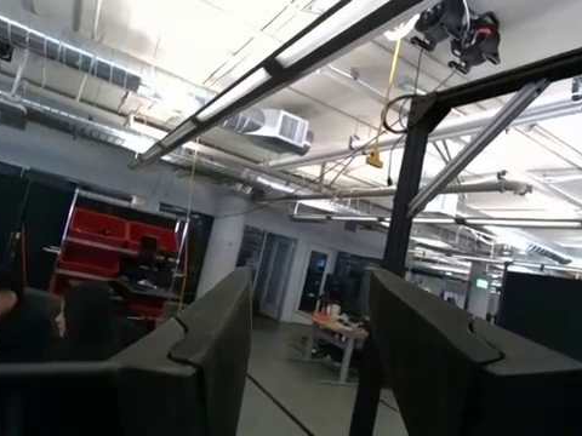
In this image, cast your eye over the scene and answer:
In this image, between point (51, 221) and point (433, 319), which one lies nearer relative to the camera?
point (433, 319)

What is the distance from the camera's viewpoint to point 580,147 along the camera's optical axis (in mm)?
3693

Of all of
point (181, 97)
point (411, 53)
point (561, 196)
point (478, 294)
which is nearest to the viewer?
point (411, 53)

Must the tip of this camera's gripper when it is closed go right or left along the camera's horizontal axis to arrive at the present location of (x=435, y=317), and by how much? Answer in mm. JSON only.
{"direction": "right", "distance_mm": 21}

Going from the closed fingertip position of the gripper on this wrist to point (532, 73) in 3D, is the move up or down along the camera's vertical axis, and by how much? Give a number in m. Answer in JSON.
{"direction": "up", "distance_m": 0.236}

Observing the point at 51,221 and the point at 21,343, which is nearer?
the point at 21,343

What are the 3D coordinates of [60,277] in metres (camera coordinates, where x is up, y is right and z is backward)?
(-0.606, -2.335, -3.842)

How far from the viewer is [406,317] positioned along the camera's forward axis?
8.1 cm

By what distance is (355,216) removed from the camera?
590.6 centimetres

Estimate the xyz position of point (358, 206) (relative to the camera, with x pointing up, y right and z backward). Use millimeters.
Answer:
(174, 1008, -5969)

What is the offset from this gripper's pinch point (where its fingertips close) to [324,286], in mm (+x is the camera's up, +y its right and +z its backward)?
(-983, 477, -5661)

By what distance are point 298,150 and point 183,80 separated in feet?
4.775

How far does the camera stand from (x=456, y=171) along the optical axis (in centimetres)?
71.3

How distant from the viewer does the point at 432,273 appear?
5.688 metres

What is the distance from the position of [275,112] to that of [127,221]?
2027 mm

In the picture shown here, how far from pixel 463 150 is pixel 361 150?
11.639 ft

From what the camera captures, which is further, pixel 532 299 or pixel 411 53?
pixel 411 53

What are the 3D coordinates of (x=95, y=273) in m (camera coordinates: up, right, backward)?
(-0.574, -2.040, -3.981)

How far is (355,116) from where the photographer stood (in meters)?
4.058

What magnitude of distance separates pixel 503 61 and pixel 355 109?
1.426 m

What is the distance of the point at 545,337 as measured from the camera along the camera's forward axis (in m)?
1.964

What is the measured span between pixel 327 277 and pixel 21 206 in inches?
156.06

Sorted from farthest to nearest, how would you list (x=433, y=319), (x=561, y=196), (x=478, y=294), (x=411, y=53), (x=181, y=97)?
(x=478, y=294)
(x=561, y=196)
(x=181, y=97)
(x=411, y=53)
(x=433, y=319)

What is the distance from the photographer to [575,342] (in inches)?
72.18

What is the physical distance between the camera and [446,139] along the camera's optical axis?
11.842 ft

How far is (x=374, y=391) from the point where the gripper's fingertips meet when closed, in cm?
71.3

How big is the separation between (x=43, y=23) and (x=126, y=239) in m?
2.133
